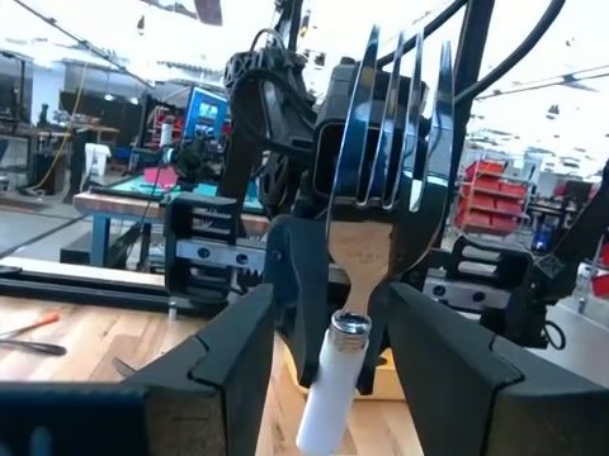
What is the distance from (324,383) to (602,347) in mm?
4065

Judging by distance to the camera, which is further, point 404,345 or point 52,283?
point 52,283

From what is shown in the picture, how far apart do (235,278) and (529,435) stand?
0.627 ft

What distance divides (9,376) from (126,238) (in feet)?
5.86

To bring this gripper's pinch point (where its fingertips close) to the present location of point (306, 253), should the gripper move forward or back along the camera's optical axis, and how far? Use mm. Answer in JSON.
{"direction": "forward", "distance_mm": 68}

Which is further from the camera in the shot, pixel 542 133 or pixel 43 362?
pixel 542 133

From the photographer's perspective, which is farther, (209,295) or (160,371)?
(209,295)

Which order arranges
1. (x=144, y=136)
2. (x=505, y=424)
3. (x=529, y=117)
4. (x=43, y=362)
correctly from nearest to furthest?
1. (x=505, y=424)
2. (x=43, y=362)
3. (x=144, y=136)
4. (x=529, y=117)

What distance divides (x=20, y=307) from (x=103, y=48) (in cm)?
516.6

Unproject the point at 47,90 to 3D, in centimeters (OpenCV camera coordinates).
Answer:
(-313.1, -167.6, 493.7)

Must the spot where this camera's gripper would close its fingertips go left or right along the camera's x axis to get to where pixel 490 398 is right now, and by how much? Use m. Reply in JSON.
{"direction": "right", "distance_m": 0.019}

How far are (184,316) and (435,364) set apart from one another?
2.107 ft

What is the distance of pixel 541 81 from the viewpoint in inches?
185.48

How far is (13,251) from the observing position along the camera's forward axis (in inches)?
126.10

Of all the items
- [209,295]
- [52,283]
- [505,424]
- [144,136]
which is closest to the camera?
[505,424]

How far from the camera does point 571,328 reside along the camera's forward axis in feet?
11.90

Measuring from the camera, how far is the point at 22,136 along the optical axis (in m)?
5.00

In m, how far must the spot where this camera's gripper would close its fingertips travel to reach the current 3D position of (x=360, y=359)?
0.03

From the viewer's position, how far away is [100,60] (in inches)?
192.59

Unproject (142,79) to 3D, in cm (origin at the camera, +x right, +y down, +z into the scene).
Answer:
(-194.7, -179.1, 491.0)

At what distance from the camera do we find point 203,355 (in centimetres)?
6.6

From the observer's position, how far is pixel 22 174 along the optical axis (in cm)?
511.9

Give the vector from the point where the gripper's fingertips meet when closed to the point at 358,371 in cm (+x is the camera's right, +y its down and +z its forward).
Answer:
(0.9, 2.6, 2.3)

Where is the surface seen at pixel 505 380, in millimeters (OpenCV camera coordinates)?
(29, 22, 60)

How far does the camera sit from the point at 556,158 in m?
4.99

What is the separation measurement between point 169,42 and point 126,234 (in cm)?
358.2

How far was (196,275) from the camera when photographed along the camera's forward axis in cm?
23.4
